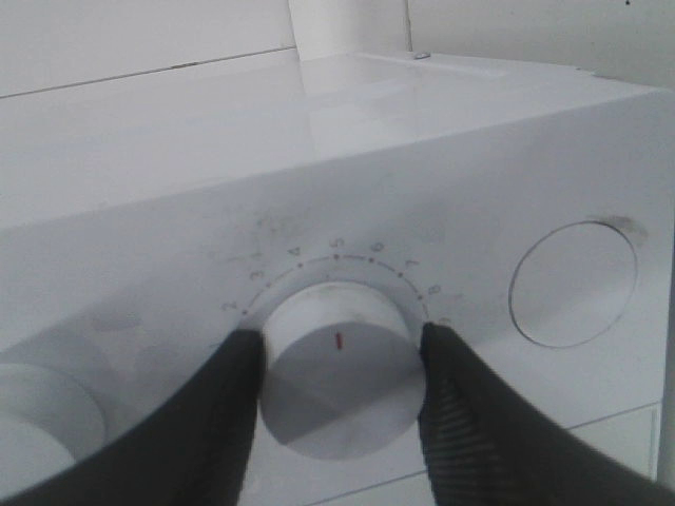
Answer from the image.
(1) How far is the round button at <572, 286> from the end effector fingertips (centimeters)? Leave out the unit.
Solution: 6.4
